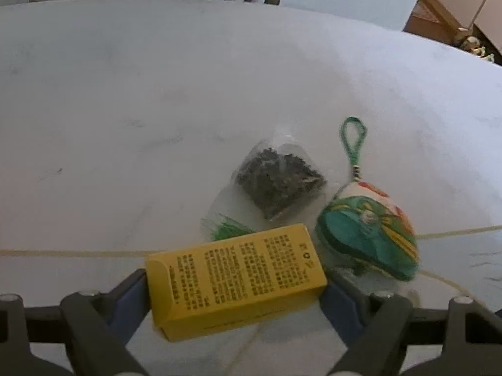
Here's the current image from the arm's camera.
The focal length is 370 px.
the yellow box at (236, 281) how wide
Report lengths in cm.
Measured across, the yellow box at (236, 281) comes to 3.2 centimetres.

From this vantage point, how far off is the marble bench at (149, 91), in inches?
The depth of the marble bench at (149, 91) is 11.0 inches.

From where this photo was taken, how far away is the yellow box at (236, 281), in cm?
In this image, the depth of the yellow box at (236, 281) is roughly 12.3 centimetres.

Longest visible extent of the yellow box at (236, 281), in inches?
Along its longest axis, the yellow box at (236, 281) measures 2.4 inches.

